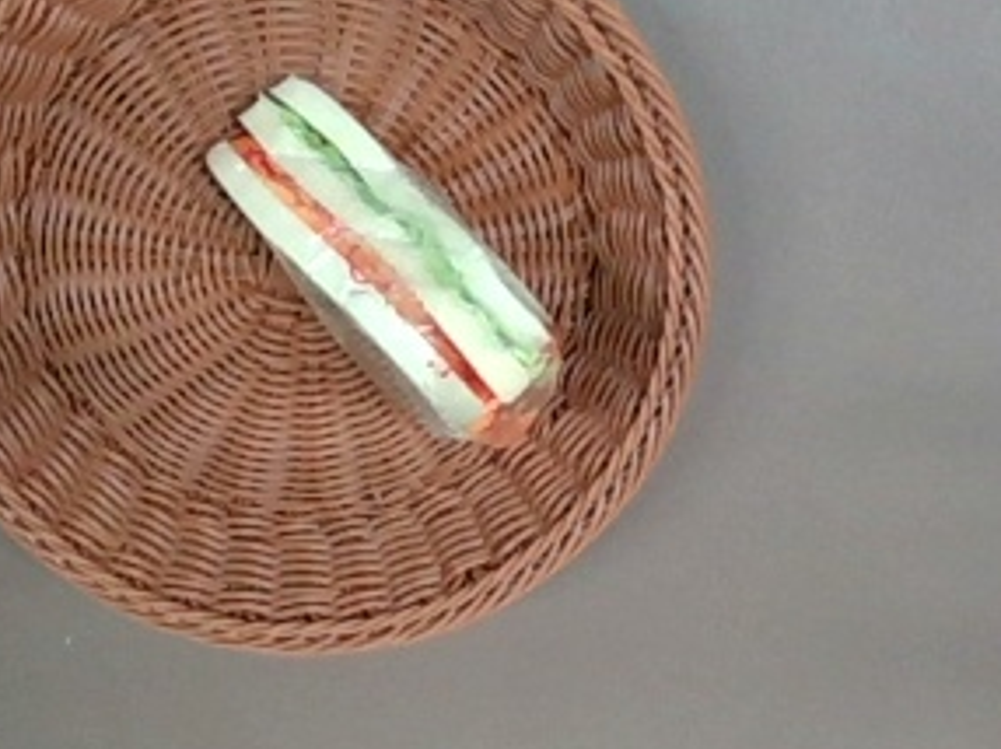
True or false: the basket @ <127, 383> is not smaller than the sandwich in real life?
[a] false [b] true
b
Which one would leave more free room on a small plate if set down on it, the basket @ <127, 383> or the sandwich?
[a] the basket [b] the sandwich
b
